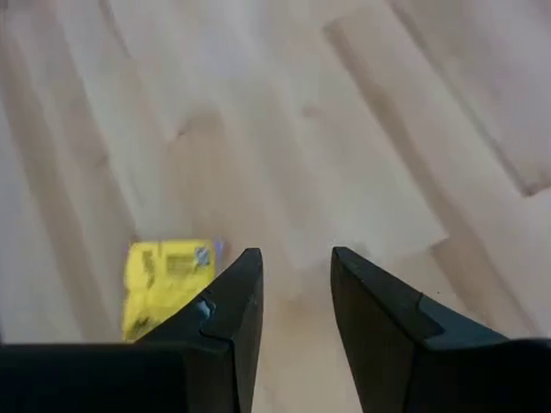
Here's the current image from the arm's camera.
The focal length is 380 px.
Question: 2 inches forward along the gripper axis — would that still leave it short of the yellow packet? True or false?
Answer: True

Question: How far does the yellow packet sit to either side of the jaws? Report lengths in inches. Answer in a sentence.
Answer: It's 3.0 inches to the left.

